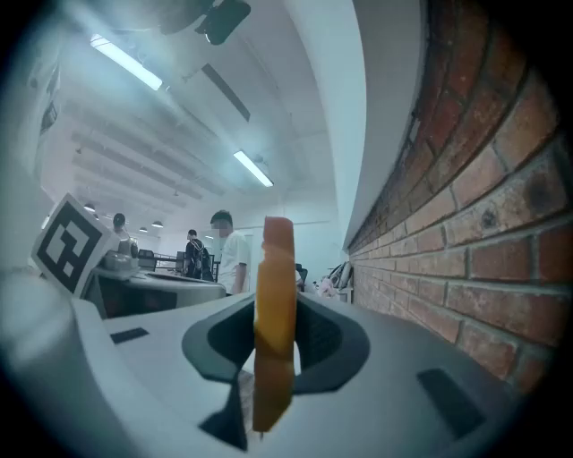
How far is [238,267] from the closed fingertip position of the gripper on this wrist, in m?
1.17

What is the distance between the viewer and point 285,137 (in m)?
2.10

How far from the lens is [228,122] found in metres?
1.75

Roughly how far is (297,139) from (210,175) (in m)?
2.50

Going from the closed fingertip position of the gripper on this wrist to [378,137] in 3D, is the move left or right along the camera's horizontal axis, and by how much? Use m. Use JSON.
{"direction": "right", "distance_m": 0.225}

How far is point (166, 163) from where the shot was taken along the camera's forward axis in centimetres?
249.9

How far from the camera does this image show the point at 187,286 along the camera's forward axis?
0.356 feet

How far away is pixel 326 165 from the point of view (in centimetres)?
279.7

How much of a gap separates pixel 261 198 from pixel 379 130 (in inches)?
158.86

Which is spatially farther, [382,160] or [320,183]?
[320,183]

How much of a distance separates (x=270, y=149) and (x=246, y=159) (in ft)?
1.81

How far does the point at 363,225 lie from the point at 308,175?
8.148ft

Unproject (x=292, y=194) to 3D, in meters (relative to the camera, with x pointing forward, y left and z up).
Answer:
(3.803, -0.265, 0.949)

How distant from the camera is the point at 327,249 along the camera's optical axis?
3.17 meters

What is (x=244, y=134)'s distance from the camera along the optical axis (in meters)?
2.02

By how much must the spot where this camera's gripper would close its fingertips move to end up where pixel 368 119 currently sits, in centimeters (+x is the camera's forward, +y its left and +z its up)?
(9.3, -17.7, 26.9)

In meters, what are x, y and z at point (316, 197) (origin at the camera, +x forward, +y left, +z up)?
(3.565, -0.908, 0.827)

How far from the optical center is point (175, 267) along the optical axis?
257.6 centimetres

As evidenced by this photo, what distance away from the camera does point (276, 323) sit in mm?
80

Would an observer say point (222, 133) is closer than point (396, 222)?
No

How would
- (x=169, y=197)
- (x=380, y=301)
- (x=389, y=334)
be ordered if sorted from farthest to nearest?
(x=169, y=197) > (x=380, y=301) > (x=389, y=334)

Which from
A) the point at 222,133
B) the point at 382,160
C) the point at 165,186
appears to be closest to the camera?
the point at 382,160

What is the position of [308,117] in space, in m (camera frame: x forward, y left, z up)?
(1.701, -0.385, 1.670)

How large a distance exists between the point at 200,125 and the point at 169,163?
1.64 metres

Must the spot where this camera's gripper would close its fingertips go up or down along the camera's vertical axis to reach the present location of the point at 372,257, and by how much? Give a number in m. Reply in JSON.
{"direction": "down", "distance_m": 0.153}

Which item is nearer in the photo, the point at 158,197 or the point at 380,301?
the point at 380,301

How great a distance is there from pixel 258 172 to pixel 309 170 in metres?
1.22
